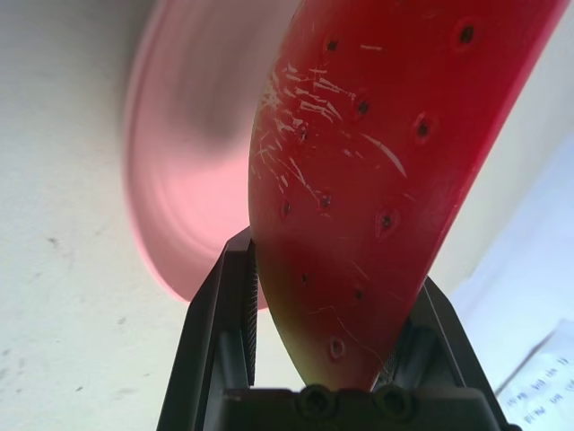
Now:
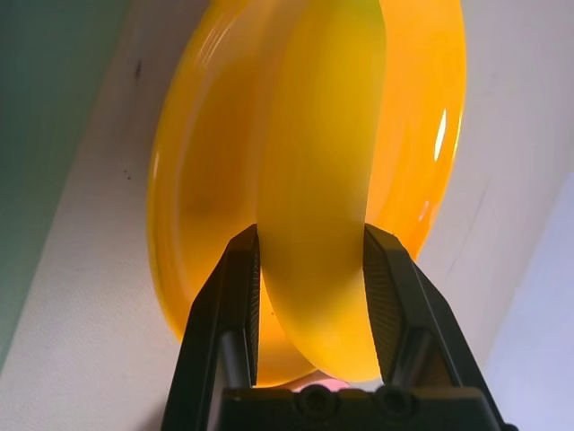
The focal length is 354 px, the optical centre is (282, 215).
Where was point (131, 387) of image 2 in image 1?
out of view
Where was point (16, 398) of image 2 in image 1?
out of view
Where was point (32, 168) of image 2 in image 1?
out of view
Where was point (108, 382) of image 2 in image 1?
out of view
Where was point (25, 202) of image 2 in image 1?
out of view
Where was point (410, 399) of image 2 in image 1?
on the gripper
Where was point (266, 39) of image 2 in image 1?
out of view
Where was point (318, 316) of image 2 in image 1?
out of view
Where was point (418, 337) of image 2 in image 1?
on the gripper
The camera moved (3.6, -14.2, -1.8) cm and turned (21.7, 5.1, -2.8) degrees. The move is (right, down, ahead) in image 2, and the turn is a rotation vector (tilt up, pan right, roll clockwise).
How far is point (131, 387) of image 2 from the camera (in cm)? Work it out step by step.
Same point in image 1: out of view, so can't triangulate
Depth ≈ 13.4 cm
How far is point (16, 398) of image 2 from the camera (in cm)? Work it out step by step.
Same point in image 1: out of view, so can't triangulate
Depth ≈ 10.7 cm
